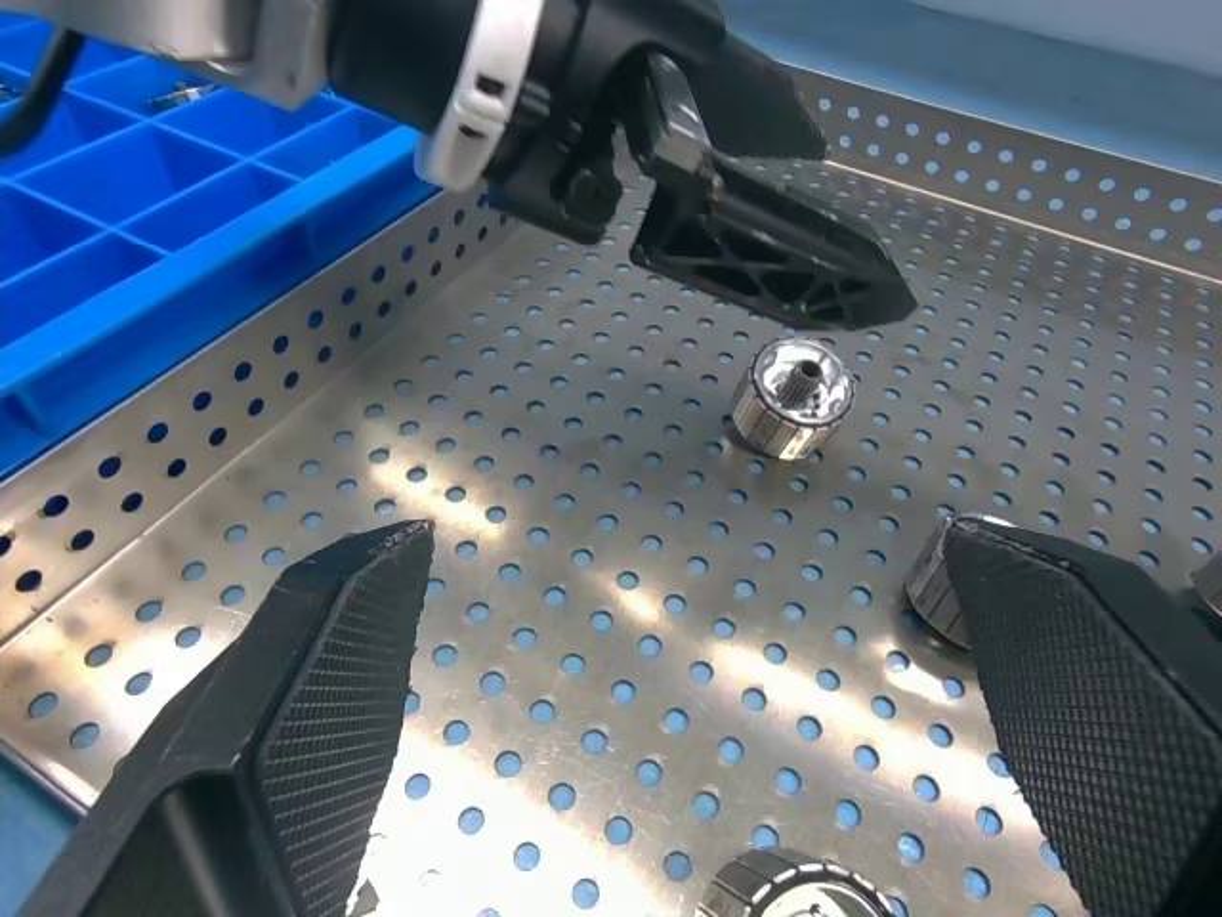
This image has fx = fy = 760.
[request] Quick check: the roller wider than 7 cm? True or false?
[reply] False
[request] depth of the roller
Roughly is fine.
[reply] ~26 cm
